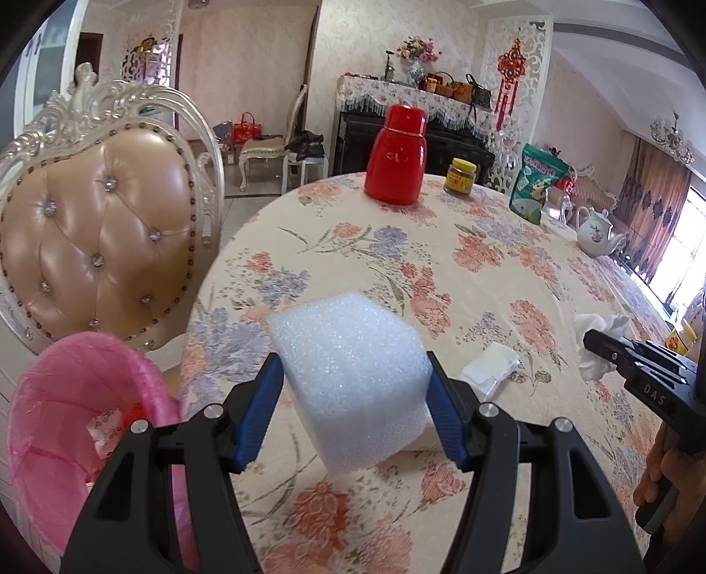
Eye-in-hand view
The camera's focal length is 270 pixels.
Q1. delta depth the red thermos @ (399, 157) vs the white foam block @ (353, 380), in inches? Reply in plain English.
A1. Just about 17.8 inches.

Q2. delta depth the green snack bag @ (536, 181) vs the point at (506, 433), in inches? Reply in plain English.
A2. Just about 23.9 inches.

Q3. delta depth the point at (234, 200) vs the white packet @ (490, 367), in inches? Reply in plain English.
A3. Just about 84.0 inches.

Q4. delta depth the yellow-lidded jar @ (459, 177) vs the point at (429, 517), in inches? Reply in plain English.
A4. Just about 22.3 inches.

Q5. How far away from the viewer does the point at (219, 89) sit, in inches? Reply in plain English.
A5. The depth is 103.4 inches.

